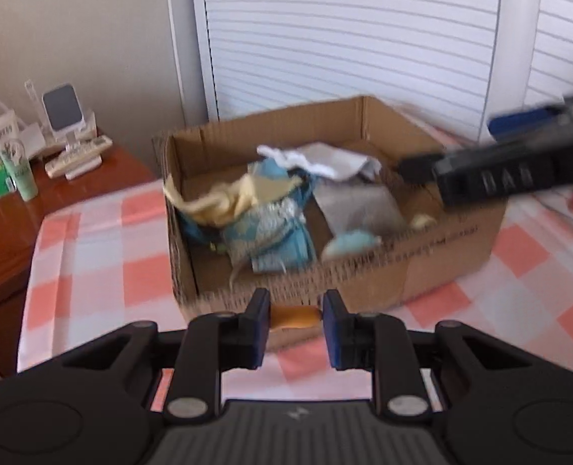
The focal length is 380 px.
Which is closer to where the photo was taken from, the surface at <408, 4> or the surface at <176, 259>? Use a full sentence.
Answer:
Between the surface at <176, 259> and the surface at <408, 4>, the nearer to the camera turns out to be the surface at <176, 259>.
distance camera the surface at <182, 237>
Tell me briefly.
Answer:
The surface at <182, 237> is at a depth of 11.8 inches.
How much more depth does the surface at <262, 78> have than the surface at <352, 221>? Use a full sentence.
Answer:
The distance from the camera to the surface at <262, 78> exceeds that to the surface at <352, 221> by 19.2 inches.
Depth to the surface at <259, 239>, please. Use a full sentence.
Answer:
The estimated depth of the surface at <259, 239> from the camera is 11.9 inches.
The surface at <262, 78> is how far from the surface at <176, 259>? Use a full sentence.
Answer:
Taking depth into account, the surface at <176, 259> and the surface at <262, 78> are 26.4 inches apart.
Tell me how far into the scene the surface at <486, 150> sits, measured from the camera. Use a full sentence.
Answer:
Along the camera's viewing axis, the surface at <486, 150> is 5.4 inches out.
